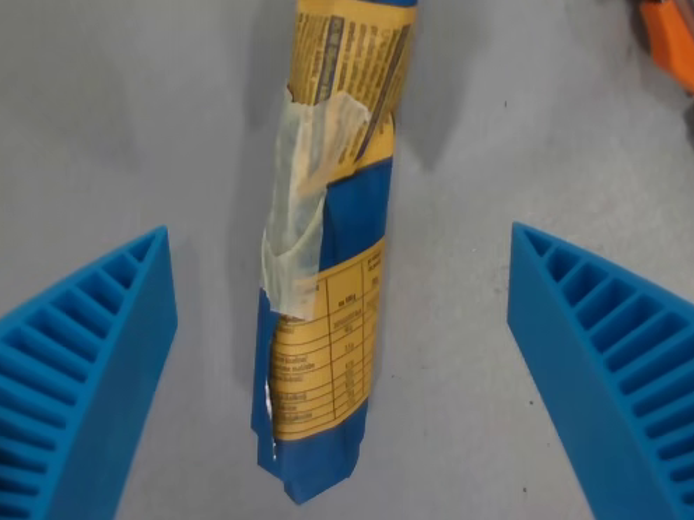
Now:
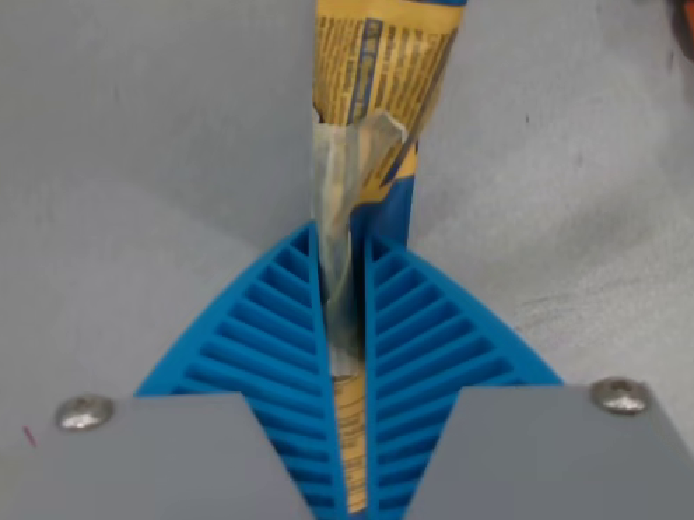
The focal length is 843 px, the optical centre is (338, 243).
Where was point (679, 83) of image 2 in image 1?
[637, 73]
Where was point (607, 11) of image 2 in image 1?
[574, 10]
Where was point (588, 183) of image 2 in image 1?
[558, 161]
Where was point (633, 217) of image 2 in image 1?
[597, 191]
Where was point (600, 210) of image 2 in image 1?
[569, 185]
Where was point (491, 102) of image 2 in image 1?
[473, 88]
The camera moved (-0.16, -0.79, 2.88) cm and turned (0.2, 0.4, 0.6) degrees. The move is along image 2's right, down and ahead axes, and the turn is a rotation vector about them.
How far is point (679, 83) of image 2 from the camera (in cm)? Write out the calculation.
Same point in image 1: (637, 73)
Lens distortion: small
With the camera's turn undone = (637, 73) rotated by (-0.2, -0.4, -0.6) degrees = (628, 73)
Parallax in x = 628 - 679 = -51 px
Pixels from centre = 628 - 338 = 290 px
Depth = (focal length × move right - pixels from centre × move ahead) / parallax = (843 × (-0.16) - 290 × 2.88) / (-51) = (-134.88 - 835.2) / (-51) = -970.08 / (-51) = 19.0 cm
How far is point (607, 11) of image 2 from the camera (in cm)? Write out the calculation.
Same point in image 1: (574, 10)
Lens distortion: small
With the camera's turn undone = (574, 10) rotated by (-0.2, -0.4, -0.6) degrees = (565, 11)
Parallax in x = 565 - 607 = -42 px
Pixels from centre = 565 - 338 = 227 px
Depth = (focal length × move right - pixels from centre × move ahead) / parallax = (843 × (-0.16) - 227 × 2.88) / (-42) = (-134.88 - 653.76) / (-42) = -788.64 / (-42) = 18.8 cm
